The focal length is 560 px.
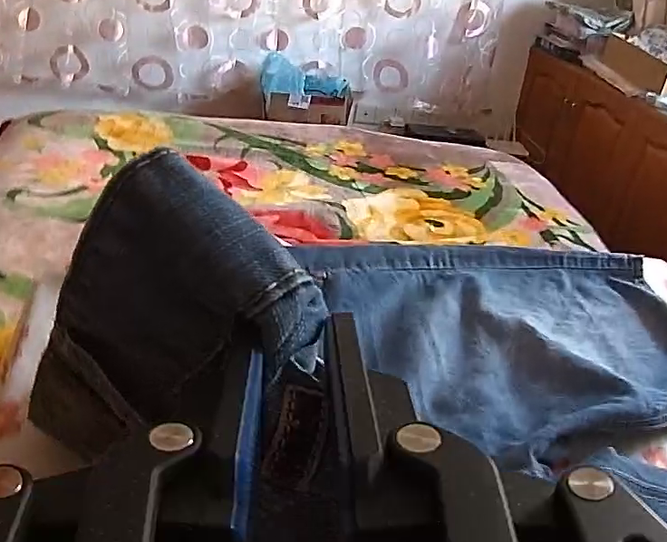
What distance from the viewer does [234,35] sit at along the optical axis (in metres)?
1.885

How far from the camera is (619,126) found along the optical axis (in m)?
1.690

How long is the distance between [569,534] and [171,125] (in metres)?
1.390

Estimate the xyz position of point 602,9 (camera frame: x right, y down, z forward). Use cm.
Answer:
(116.6, -106.0, 199.3)

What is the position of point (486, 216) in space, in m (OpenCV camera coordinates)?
(0.340, -0.116, 1.211)

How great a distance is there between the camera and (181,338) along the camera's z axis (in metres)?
0.118

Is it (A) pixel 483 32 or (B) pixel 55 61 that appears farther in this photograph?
(A) pixel 483 32

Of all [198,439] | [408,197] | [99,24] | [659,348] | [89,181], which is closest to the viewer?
[198,439]

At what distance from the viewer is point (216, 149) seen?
1.265m

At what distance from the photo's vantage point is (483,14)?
196.4cm

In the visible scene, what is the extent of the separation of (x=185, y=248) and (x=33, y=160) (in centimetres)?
108.7

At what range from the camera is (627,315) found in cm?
48.2

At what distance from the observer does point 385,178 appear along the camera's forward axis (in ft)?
4.249

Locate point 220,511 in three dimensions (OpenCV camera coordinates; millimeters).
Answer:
(-14, 32, 67)

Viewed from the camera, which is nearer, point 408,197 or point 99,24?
point 408,197

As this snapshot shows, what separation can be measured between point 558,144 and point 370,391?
7.104 feet

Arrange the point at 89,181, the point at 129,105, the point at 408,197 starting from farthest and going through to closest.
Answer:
the point at 129,105, the point at 408,197, the point at 89,181

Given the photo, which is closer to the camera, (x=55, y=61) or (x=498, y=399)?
(x=498, y=399)

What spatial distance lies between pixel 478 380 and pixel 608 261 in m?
0.259

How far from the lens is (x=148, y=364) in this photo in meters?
0.124

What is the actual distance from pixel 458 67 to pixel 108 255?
2190 mm

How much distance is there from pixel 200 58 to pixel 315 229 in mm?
1193

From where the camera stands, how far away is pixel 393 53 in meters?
2.020
